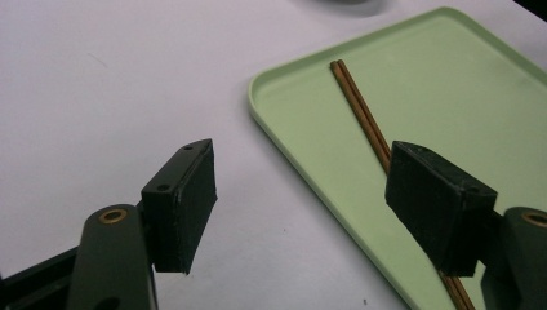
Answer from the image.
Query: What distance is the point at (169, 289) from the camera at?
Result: It's roughly 0.145 meters from the lens.
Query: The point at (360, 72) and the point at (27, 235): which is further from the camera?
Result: The point at (360, 72) is farther.
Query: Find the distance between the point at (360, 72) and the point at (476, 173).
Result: 0.138 meters or so.
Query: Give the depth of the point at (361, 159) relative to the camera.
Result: Maybe 0.219 meters.
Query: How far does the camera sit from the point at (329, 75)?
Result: I'd say 0.262 meters.
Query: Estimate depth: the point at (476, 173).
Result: 0.244 meters.
